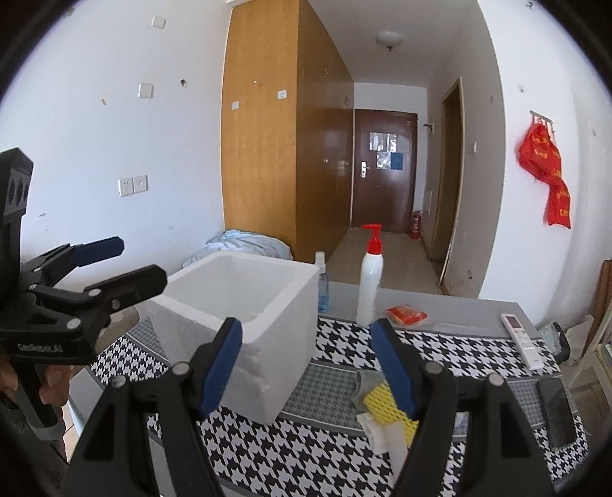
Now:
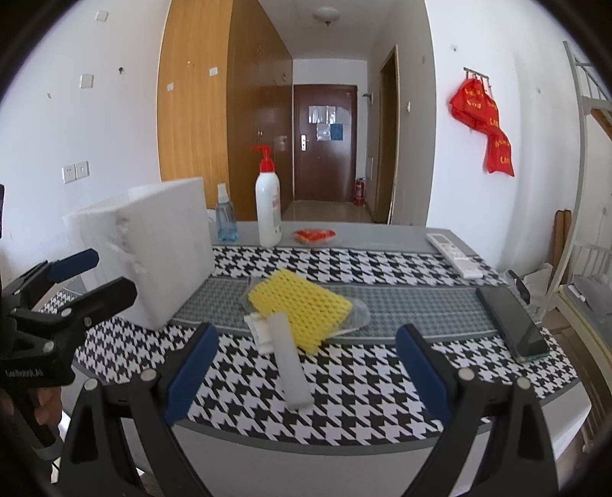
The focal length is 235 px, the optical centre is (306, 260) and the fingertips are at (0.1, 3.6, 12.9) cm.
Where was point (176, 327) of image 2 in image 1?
[287, 422]
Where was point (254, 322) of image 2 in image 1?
[368, 423]
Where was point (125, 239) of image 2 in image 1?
[256, 366]
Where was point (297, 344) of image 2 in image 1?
[407, 447]
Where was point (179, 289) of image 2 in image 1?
[288, 384]
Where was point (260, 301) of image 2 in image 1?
[376, 407]
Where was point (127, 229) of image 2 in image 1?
[260, 358]
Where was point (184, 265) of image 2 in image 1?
[295, 364]
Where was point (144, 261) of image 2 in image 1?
[269, 376]
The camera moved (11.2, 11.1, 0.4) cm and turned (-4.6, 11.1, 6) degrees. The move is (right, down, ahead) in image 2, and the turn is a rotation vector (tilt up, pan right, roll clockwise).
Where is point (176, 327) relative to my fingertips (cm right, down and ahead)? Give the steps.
In image 1: (287, 422)
Lens distortion: too large to triangulate
Estimated depth ≈ 25.9 cm
Right of the camera ≈ -16.7 cm
Down from the camera ≈ 8.6 cm
Offset = (right, down, depth) - fingertips = (-16.7, 8.6, 25.9) - (0.1, 3.6, 12.9) = (-16.8, 5.0, 13.0) cm
Would the fingertips close on that exact spot? no
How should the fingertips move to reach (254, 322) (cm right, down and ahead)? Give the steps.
In image 1: (368, 423)
Lens distortion: too large to triangulate
Estimated depth ≈ 26.7 cm
Right of the camera ≈ -6.1 cm
Down from the camera ≈ 7.3 cm
Offset = (right, down, depth) - fingertips = (-6.1, 7.3, 26.7) - (0.1, 3.6, 12.9) = (-6.2, 3.7, 13.8) cm
Would the fingertips close on that exact spot? no
